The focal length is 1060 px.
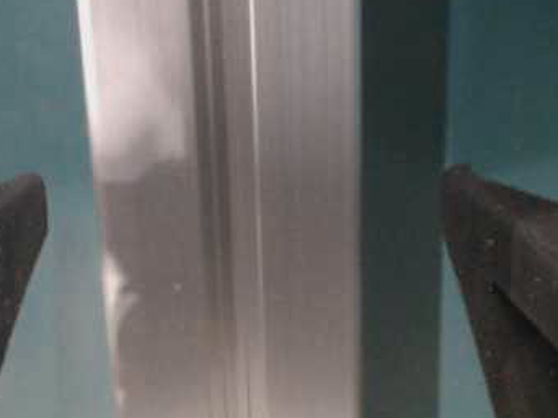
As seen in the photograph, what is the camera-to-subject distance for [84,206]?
6.89 inches

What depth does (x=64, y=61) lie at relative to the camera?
0.166 meters

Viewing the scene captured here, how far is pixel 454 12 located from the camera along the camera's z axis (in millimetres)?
168

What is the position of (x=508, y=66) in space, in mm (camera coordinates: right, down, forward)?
(37, -23, 172)

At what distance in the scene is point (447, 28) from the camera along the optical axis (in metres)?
0.171

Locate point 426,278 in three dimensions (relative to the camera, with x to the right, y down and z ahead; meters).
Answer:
(0.025, 0.012, 0.183)

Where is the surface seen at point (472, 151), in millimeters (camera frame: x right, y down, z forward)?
(32, -10, 177)

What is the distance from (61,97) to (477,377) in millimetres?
88

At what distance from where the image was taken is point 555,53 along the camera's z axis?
0.564 feet

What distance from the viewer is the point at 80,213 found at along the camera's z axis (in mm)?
175

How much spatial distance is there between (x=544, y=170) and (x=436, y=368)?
0.132ft

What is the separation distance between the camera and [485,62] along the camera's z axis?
171 millimetres

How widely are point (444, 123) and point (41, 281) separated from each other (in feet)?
0.239

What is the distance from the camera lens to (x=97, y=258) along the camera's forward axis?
0.586ft

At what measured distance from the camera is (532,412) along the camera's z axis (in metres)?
0.129
